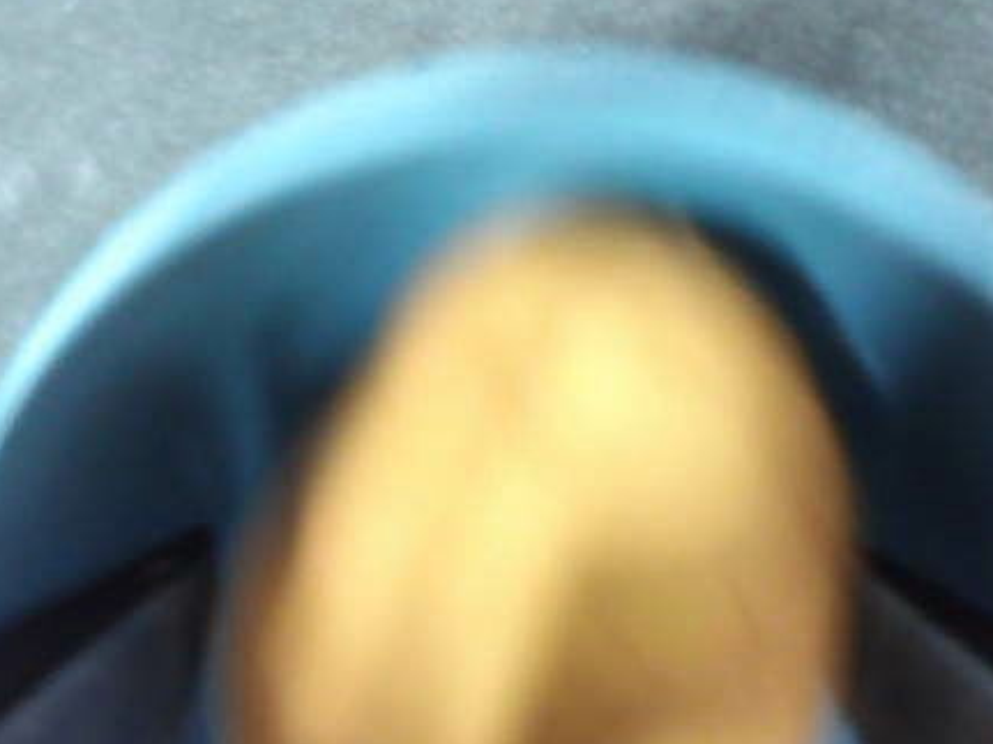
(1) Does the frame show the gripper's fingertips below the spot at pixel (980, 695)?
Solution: no
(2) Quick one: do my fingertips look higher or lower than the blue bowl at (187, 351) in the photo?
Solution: lower
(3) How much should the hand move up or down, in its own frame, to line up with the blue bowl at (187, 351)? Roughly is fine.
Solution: 1 inch up
